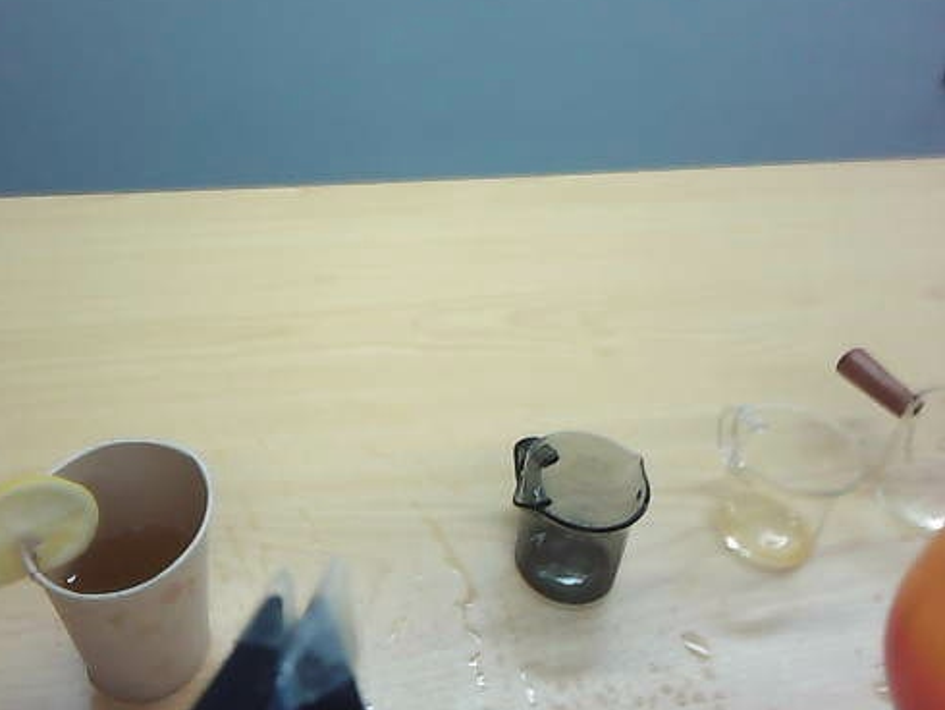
Suppose a robot must pull the paper cup, not push it, so it ends up further off-centre in the image. Which side of the paper cup should the gripper hold, right or left?
A: right B: left
Answer:
B
I want a half-size crop that includes the paper cup. Which half do I discard, right or left?
A: right B: left
Answer:
A
